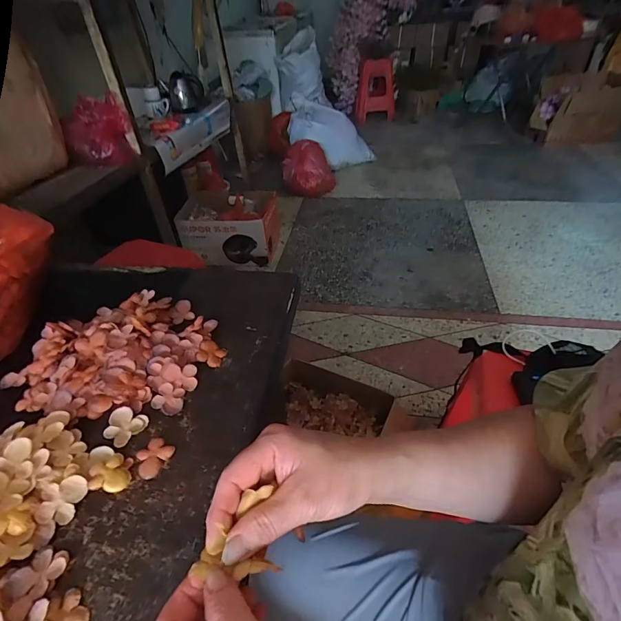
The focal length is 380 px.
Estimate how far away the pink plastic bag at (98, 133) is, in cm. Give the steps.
Opposite edges: (62, 127), (131, 127)
Actual size ≈ 24.4 cm
Apparent size = 131 − 62 = 69 px
Depth = focal length × actual size ÷ apparent size = 380 × 24.4 ÷ 69 = 134.4 cm
